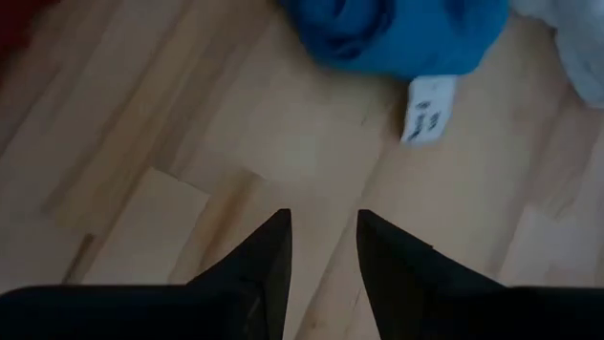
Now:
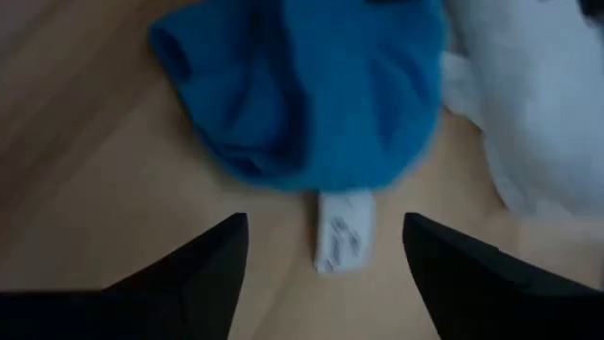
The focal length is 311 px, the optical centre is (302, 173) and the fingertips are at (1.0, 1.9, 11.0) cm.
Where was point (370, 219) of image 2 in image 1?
[449, 100]
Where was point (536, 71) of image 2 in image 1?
out of view
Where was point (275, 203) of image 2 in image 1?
[369, 95]
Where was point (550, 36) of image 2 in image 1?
out of view
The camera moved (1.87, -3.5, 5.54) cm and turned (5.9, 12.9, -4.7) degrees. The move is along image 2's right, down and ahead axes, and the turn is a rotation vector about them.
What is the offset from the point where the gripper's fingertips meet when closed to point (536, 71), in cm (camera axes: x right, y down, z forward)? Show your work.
Same point in image 1: out of view, so can't triangulate
Estimated depth ≈ 20.2 cm
Right of the camera ≈ 15.4 cm
Down from the camera ≈ -6.8 cm
Offset = (right, down, depth) − fingertips = (15.4, -6.8, 20.2) − (1.0, 1.9, 11.0) = (14.4, -8.7, 9.2) cm
Is that point where the fingertips would close? no
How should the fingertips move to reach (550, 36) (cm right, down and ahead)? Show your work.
Same point in image 1: out of view, so can't triangulate
Estimated depth ≈ 20.0 cm
Right of the camera ≈ 16.2 cm
Down from the camera ≈ -9.0 cm
Offset = (right, down, depth) − fingertips = (16.2, -9.0, 20.0) − (1.0, 1.9, 11.0) = (15.2, -10.9, 9.0) cm
Is that point where the fingertips would close? no
